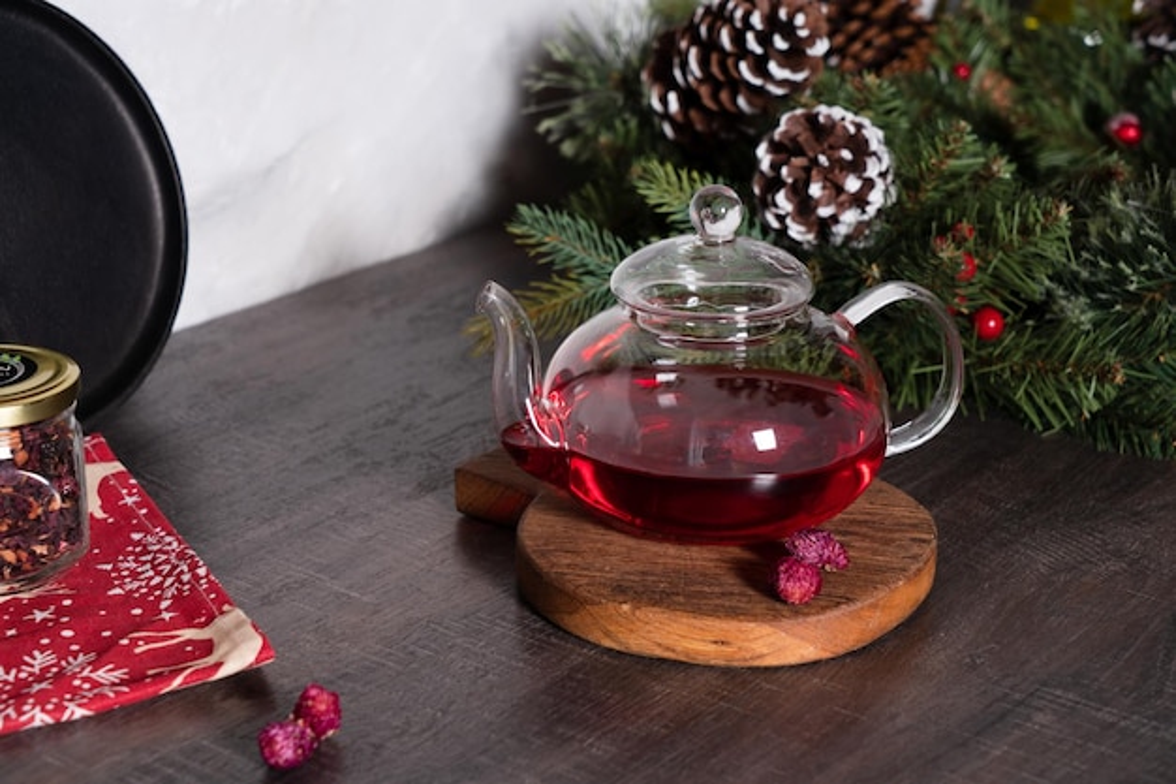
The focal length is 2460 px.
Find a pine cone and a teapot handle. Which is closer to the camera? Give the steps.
Pine cone: pixel (823, 175), depth ~ 117.1 cm
Teapot handle: pixel (949, 360), depth ~ 100.6 cm
Comparison: 100.6 < 117.1
Closer: teapot handle
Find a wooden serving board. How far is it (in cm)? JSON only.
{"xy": [703, 576], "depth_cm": 95.7}
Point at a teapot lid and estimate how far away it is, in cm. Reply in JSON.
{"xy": [712, 273], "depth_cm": 96.2}
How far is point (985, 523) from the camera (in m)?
1.052
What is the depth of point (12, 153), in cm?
113.8
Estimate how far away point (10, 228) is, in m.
1.140
